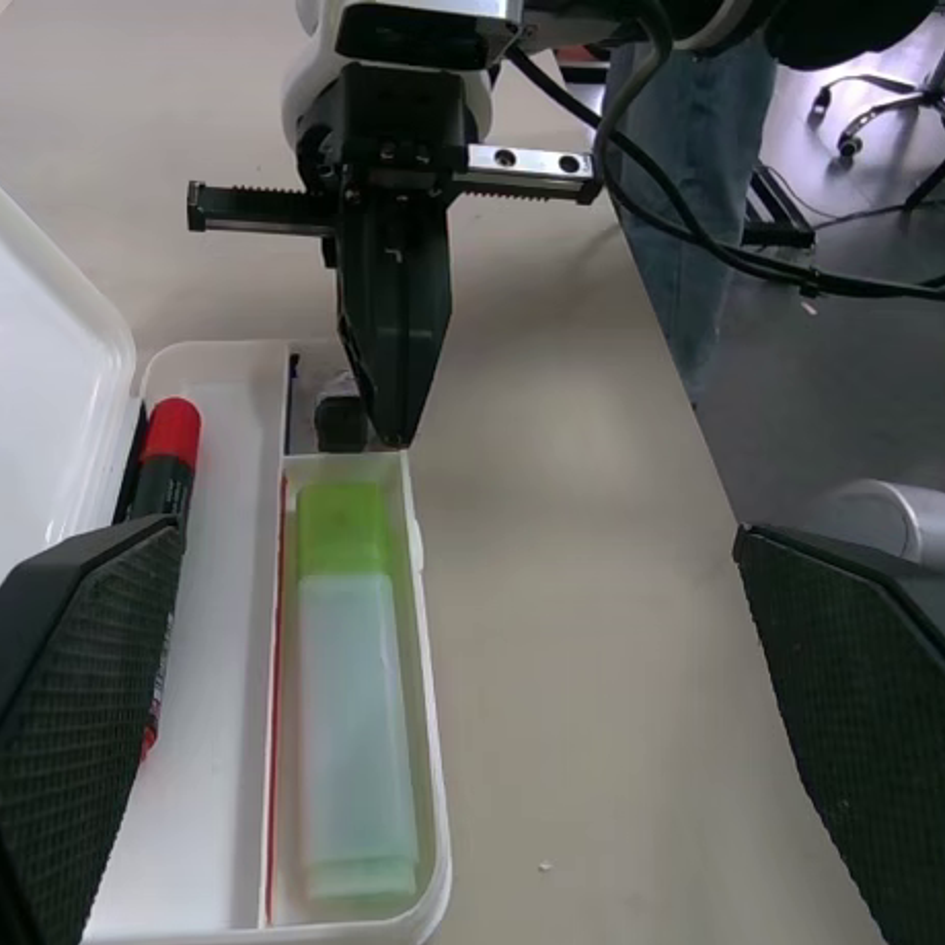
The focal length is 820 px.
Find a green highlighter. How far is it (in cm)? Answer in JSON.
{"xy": [356, 785], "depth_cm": 17.8}
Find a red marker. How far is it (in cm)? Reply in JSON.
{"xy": [169, 457], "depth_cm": 24.2}
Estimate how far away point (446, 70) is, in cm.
20.2
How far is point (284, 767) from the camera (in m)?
0.191
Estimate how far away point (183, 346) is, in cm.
28.1
